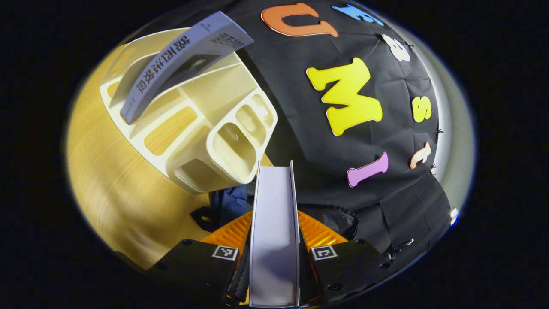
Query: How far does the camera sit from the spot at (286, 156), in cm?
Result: 64.1cm
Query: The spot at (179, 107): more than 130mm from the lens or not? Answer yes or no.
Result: Yes
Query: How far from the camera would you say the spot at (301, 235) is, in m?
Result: 0.088m
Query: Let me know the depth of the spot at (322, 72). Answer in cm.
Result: 39.5cm
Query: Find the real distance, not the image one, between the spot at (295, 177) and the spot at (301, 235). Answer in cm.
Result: 63.7cm
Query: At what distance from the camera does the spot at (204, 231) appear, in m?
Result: 0.208m
